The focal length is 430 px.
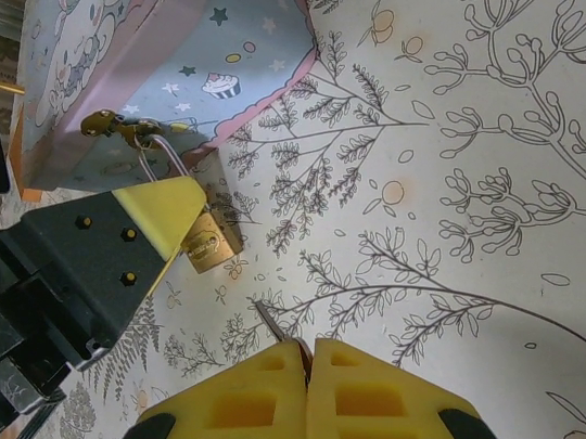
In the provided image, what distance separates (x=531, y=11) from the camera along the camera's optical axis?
4.88 inches

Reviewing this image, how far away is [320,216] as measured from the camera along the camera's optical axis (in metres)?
0.177

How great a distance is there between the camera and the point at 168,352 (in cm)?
25.1

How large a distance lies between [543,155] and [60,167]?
0.724 ft

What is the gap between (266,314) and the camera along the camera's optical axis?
194mm

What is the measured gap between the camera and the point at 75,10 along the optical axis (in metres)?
0.206

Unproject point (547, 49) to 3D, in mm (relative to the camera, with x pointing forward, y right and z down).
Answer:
(120, 75, -50)

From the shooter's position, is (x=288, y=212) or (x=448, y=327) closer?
(x=448, y=327)

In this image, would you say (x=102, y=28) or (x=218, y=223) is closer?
(x=102, y=28)

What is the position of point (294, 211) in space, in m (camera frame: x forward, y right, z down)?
(0.188, 0.001, -0.003)

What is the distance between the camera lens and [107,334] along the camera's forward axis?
0.571 ft

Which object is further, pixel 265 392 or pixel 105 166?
pixel 105 166

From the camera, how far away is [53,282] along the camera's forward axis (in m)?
0.169

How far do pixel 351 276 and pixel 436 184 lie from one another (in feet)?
0.157

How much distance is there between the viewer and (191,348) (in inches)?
9.24

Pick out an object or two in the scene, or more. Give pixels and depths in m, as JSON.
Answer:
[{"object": "tin", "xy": [167, 63], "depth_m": 0.166}, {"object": "padlock", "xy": [206, 243], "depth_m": 0.208}, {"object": "key", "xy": [272, 325], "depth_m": 0.191}]

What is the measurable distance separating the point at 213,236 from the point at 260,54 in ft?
0.288

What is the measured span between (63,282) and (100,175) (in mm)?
89
